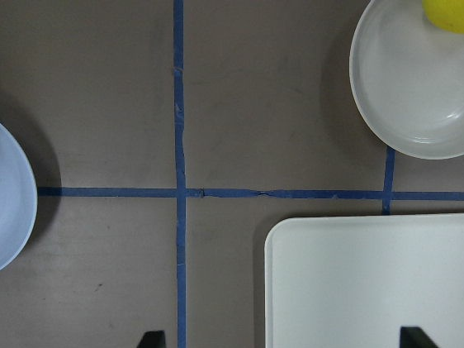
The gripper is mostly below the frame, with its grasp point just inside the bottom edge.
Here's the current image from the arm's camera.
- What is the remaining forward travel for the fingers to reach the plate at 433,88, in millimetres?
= 284
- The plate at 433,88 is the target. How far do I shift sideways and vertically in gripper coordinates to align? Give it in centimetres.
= right 18.8, up 14.9
